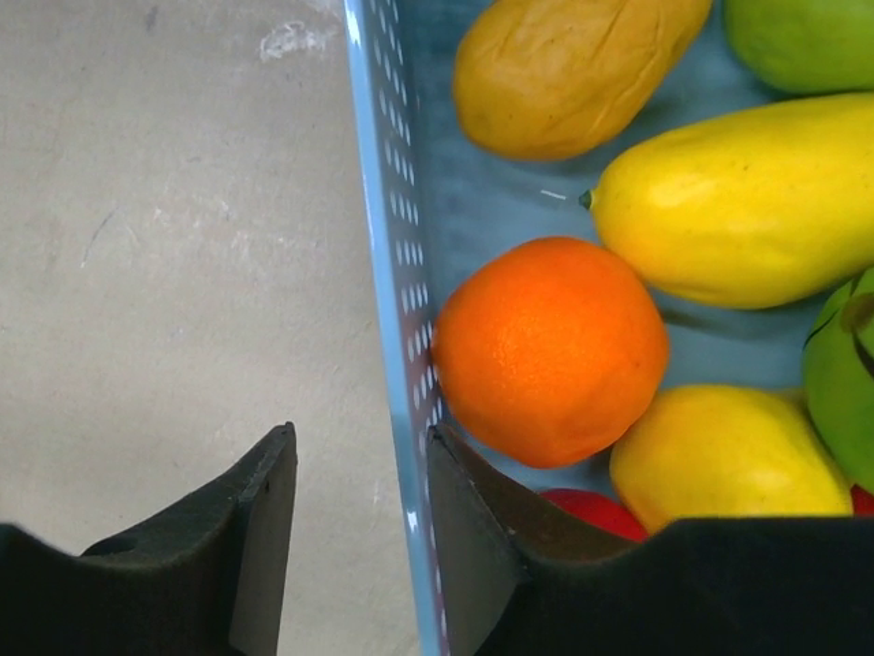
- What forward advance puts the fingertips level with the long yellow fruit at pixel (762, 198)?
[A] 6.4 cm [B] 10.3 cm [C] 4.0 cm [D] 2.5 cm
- A
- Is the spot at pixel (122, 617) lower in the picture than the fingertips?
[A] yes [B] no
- A
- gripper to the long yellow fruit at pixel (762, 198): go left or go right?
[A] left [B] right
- B
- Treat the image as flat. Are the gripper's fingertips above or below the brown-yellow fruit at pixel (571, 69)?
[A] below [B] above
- A
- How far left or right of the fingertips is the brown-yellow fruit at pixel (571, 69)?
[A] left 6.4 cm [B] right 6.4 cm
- B
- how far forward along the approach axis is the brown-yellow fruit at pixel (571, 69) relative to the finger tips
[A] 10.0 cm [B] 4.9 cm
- A
